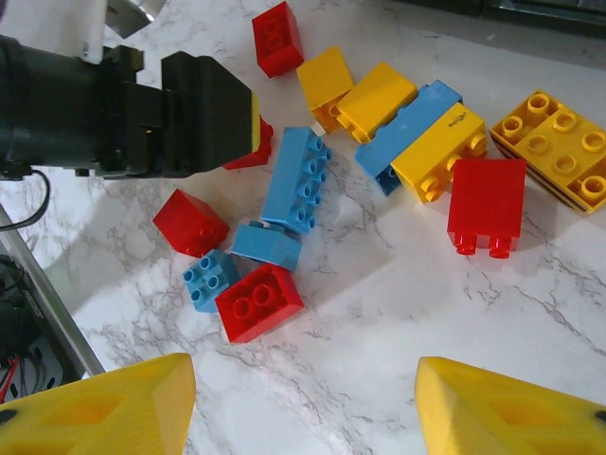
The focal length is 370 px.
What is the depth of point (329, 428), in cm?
21.1
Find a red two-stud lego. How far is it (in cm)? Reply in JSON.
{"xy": [487, 201], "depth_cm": 17.7}
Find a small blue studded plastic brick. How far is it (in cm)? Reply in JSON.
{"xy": [213, 274], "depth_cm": 25.2}
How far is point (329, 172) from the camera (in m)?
0.26
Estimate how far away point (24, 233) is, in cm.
41.0
